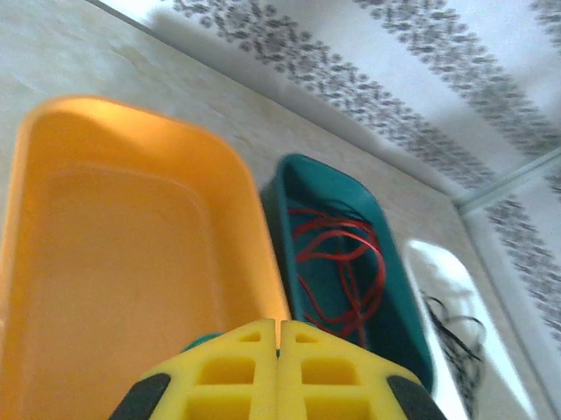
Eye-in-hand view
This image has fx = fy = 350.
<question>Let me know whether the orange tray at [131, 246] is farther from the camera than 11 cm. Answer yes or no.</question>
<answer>Yes.</answer>
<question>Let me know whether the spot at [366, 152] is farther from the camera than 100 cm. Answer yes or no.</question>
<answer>No.</answer>
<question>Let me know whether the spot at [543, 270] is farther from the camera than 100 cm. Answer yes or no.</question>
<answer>No.</answer>
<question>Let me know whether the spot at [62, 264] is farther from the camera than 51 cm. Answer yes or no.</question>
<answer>No.</answer>
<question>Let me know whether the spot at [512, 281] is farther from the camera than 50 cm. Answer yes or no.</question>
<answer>Yes.</answer>
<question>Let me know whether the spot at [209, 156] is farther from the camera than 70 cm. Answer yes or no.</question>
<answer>No.</answer>
